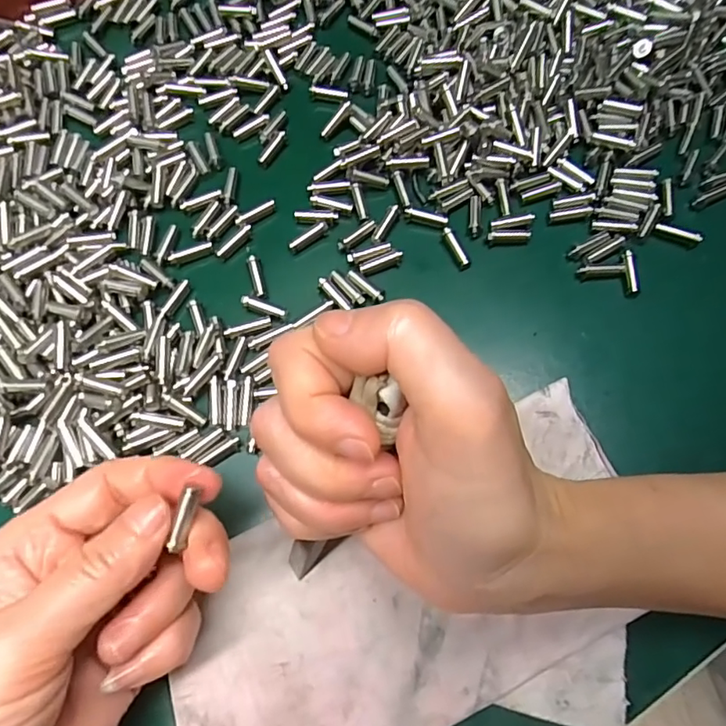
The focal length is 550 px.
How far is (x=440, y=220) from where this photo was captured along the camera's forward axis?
25.7 cm

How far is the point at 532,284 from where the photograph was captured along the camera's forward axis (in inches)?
9.73

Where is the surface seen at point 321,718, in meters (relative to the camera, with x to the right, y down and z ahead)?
(-0.015, 0.125, 0.191)

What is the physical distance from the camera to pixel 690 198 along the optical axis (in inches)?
10.32

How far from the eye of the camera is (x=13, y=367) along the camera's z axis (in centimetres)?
22.9

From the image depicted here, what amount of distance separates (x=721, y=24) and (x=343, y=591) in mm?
343

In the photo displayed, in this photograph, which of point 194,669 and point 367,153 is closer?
point 194,669

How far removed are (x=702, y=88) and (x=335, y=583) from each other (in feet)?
0.975

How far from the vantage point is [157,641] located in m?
0.164

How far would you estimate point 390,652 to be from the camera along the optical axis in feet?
0.644

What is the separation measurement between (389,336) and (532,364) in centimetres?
13.1

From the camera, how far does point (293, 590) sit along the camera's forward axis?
0.676 ft

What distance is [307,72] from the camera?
0.954 ft

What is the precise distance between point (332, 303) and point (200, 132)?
0.118 meters

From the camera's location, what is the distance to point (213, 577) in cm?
15.6

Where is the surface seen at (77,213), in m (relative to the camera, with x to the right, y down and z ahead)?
(-0.137, -0.072, 0.262)

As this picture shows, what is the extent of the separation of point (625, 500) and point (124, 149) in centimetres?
27.0

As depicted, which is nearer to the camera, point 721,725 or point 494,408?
point 494,408

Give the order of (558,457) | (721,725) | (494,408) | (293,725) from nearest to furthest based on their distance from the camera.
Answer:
(494,408)
(293,725)
(558,457)
(721,725)

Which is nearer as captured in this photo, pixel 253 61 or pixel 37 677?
pixel 37 677

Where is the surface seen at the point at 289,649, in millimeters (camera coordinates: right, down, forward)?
(-27, 104, 199)

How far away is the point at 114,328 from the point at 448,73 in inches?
8.04

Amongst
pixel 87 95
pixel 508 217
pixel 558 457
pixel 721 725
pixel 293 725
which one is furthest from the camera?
pixel 721 725
